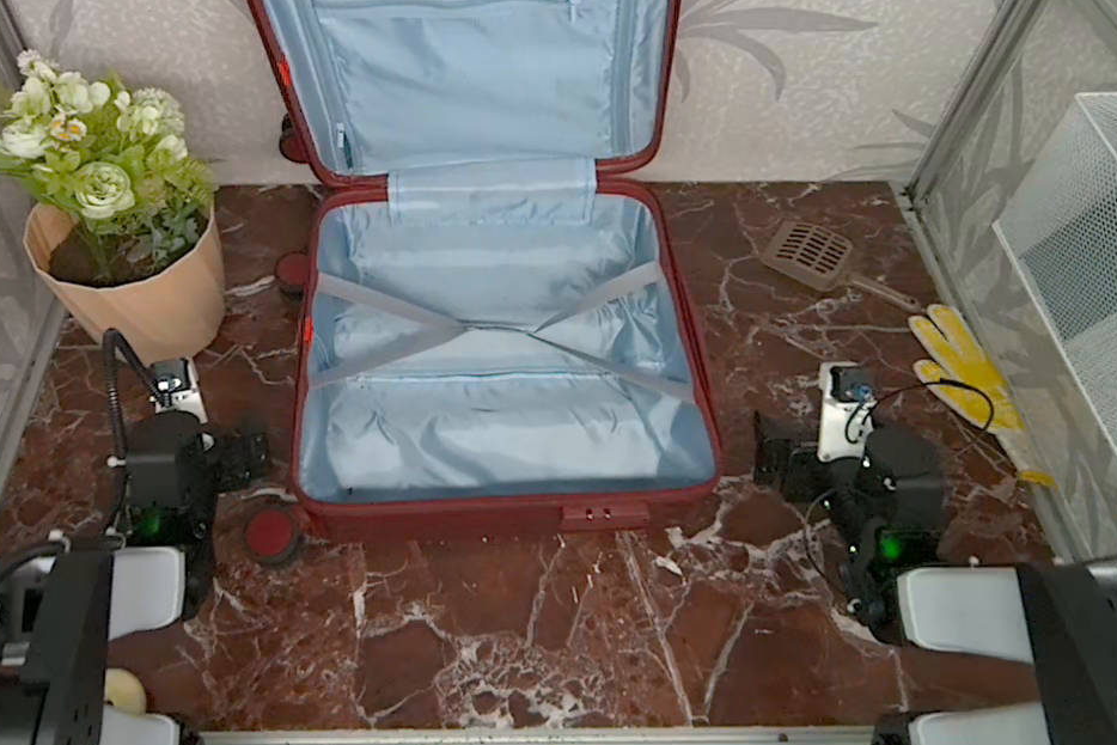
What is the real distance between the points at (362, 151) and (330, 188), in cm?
6.4
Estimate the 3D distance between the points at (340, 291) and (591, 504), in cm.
36.4
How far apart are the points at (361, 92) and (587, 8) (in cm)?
26.8
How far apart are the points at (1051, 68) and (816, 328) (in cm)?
39.5
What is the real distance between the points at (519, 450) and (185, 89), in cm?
62.8
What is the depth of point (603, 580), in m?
0.888
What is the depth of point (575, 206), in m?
1.103
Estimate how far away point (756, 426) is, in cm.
86.8
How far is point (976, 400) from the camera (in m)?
1.013
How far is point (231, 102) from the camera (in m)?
1.159
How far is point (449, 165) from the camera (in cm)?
108.2
